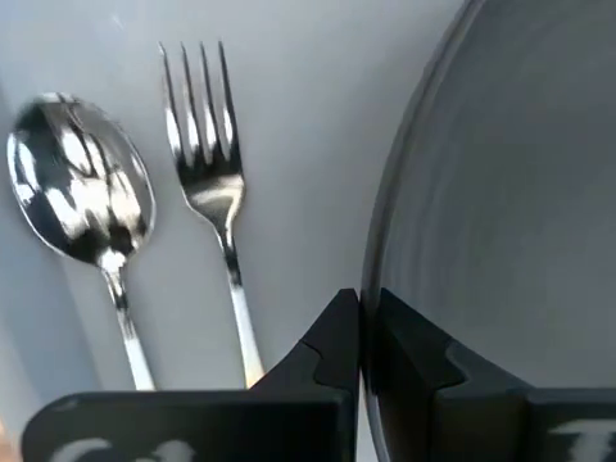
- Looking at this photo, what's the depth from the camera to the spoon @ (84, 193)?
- 12.4 centimeters
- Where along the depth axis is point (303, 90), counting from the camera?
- 14.6 centimeters
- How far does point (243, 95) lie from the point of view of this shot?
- 14.0 centimeters
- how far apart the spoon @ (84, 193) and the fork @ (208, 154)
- 3.9 centimeters
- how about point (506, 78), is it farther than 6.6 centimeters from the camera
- yes
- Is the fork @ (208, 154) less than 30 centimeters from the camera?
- yes
